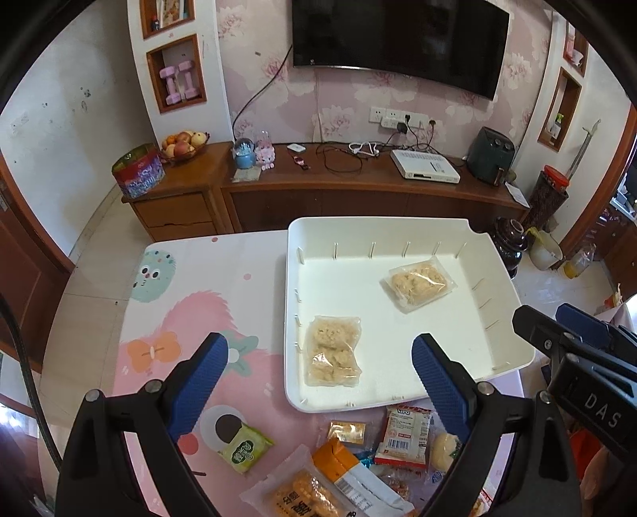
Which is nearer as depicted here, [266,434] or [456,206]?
[266,434]

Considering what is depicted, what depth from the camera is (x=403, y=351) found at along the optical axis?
31.0 centimetres

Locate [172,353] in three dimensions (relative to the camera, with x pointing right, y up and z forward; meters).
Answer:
(-0.216, -0.126, 0.305)

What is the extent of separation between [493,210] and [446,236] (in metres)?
1.105

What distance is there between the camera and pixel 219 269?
39.1cm

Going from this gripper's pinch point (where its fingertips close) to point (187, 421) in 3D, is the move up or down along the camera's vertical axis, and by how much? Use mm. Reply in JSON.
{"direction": "down", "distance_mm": 20}

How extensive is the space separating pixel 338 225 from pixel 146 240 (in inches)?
60.37

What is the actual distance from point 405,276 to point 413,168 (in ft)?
3.019

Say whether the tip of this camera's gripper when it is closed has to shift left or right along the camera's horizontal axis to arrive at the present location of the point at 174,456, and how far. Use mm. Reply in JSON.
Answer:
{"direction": "left", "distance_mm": 36}

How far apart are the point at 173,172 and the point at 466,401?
1224mm

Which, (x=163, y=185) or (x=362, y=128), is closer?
(x=163, y=185)

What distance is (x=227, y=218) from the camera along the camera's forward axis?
1122 millimetres

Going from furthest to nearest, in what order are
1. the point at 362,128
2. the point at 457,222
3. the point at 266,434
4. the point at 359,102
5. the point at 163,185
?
the point at 362,128, the point at 359,102, the point at 163,185, the point at 457,222, the point at 266,434

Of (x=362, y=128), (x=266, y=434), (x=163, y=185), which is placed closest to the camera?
(x=266, y=434)

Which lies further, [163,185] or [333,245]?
[163,185]

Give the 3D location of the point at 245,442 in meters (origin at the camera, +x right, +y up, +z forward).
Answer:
(-0.085, -0.206, 0.229)

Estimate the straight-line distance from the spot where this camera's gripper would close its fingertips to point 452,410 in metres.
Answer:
0.082

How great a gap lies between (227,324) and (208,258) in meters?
0.136

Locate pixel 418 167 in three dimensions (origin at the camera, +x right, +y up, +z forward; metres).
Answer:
(0.498, 0.502, 1.056)

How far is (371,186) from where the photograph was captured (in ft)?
3.384

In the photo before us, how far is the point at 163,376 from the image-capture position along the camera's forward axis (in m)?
0.283

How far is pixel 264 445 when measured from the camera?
231mm

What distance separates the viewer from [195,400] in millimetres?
76

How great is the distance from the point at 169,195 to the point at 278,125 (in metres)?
0.689

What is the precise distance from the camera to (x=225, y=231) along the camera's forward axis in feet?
3.682

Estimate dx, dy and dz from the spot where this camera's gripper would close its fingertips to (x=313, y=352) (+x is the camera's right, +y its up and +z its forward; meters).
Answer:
(-0.003, -0.069, 0.165)

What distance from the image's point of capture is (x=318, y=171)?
107.8 centimetres
